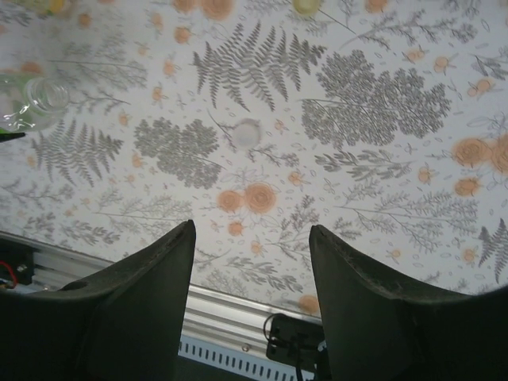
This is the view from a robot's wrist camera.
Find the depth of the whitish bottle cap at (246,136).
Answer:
38.7 cm.
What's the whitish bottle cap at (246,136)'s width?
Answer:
3.6 cm.
